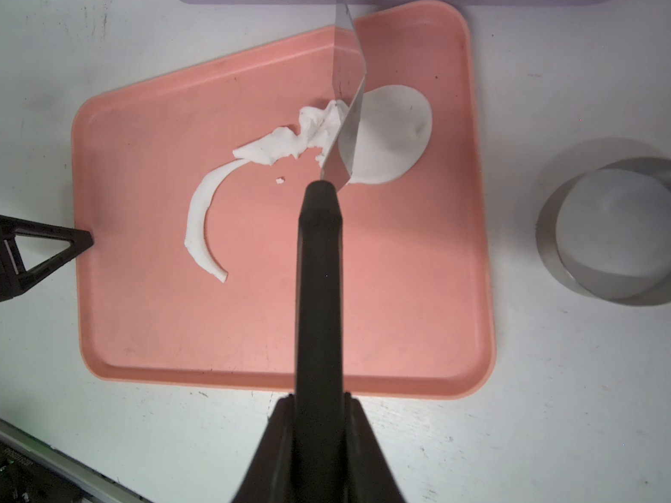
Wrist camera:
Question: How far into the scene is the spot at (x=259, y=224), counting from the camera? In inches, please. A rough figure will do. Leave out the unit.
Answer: 10

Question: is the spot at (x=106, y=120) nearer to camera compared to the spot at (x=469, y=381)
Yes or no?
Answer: No.

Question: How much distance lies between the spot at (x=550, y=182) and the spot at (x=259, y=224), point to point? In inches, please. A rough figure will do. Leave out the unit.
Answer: 9

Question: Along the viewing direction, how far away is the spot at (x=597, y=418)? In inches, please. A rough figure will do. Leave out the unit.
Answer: 8

